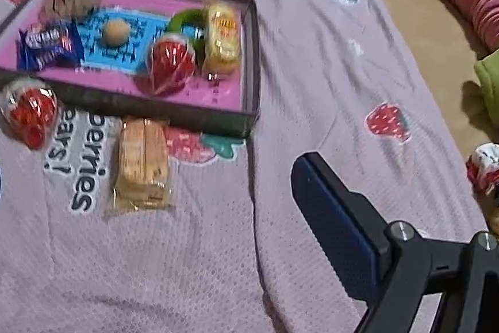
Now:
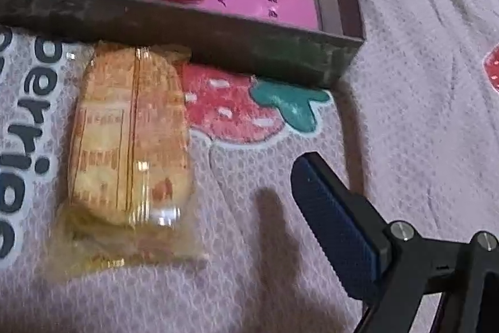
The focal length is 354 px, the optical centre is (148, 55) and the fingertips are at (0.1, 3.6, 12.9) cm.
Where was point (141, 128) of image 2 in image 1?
[149, 152]
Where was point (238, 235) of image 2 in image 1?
[190, 197]
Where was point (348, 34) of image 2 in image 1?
[254, 110]
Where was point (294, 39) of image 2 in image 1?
[221, 115]
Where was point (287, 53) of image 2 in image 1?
[218, 121]
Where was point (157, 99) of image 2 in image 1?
[154, 141]
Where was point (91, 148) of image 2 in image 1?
[128, 159]
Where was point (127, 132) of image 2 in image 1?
[142, 154]
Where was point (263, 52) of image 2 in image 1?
[206, 121]
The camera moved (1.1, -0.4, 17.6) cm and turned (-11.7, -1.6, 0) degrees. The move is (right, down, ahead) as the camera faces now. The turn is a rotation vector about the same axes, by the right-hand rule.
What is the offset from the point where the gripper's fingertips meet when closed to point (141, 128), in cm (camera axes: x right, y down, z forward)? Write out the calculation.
In image 1: (149, 152)
Lens distortion: too large to triangulate
Depth ≈ 11.6 cm
Right of the camera = (x − centre x) × depth / focal length = (141 − 148) × 11.6 / 354 = -0.2 cm
Down from the camera = (y − centre y) × depth / focal length = (128 − 55) × 11.6 / 354 = 2.4 cm
From the fingertips = (right, down, depth) − fingertips = (-0.2, 2.4, 11.6) − (0.1, 3.6, 12.9) = (-0.3, -1.2, -1.3) cm
Between the fingers? maybe
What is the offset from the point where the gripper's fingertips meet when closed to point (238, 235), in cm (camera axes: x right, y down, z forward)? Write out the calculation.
In image 1: (190, 197)
Lens distortion: significant, but it mostly cancels in the depth
With the camera's turn undone = (190, 197) rotated by (11.7, 1.6, 0) degrees = (197, 119)
Shift in y = 119 − 235 = -116 px
Pixels from centre = 119 − 55 = 64 px
Depth = (focal length × move down − pixels from centre × move ahead) / shift = (354 × (-0.4) − 64 × 17.6) / (-116) = (-141.6 − 1126.4) / (-116) = -1268 / (-116) = 10.9 cm
Right of the camera ≈ 3.1 cm
Down from the camera ≈ 6.3 cm
From the fingertips = (right, down, depth) − fingertips = (3.1, 6.3, 10.9) − (0.1, 3.6, 12.9) = (3.0, 2.7, -2.0) cm
Between the fingers? no
